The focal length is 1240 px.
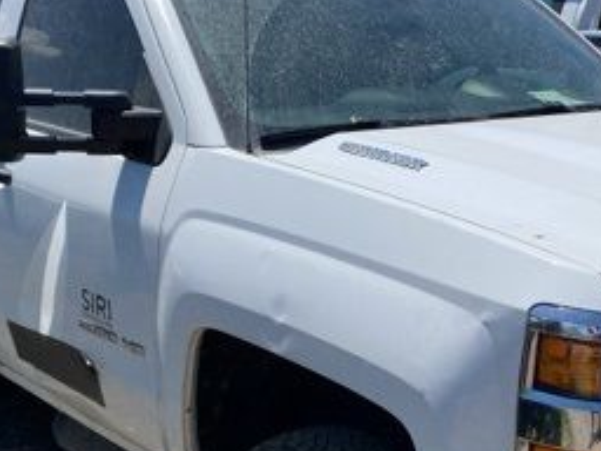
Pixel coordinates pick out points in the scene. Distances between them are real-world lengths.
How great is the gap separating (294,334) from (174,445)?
2.36ft

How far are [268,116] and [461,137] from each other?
490 mm

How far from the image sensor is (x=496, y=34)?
3894 millimetres

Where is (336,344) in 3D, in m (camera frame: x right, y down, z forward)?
(0.08, 0.24, 2.56)

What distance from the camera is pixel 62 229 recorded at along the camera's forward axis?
3.60 m

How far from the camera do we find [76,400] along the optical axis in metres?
3.76

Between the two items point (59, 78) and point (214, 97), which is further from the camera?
point (59, 78)

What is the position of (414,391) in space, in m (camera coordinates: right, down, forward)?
(0.22, 0.32, 2.37)

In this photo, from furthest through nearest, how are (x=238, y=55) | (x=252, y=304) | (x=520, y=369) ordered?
(x=238, y=55)
(x=252, y=304)
(x=520, y=369)

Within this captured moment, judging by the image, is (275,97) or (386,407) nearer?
(386,407)

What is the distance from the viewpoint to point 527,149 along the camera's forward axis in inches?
117

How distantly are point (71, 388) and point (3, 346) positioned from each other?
0.50 m

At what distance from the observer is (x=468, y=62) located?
368cm

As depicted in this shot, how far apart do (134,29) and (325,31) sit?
1.71ft

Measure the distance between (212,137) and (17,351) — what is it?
51.3 inches

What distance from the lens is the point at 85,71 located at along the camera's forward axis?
3.74 m

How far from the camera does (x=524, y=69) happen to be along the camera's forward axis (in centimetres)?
381

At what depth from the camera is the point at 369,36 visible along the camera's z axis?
357 cm

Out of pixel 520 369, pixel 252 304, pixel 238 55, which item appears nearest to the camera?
pixel 520 369

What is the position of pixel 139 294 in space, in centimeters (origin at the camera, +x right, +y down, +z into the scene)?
(-41, 18, 325)

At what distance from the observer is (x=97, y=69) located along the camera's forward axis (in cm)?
368

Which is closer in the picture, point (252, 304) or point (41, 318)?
point (252, 304)

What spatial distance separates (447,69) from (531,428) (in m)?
1.60
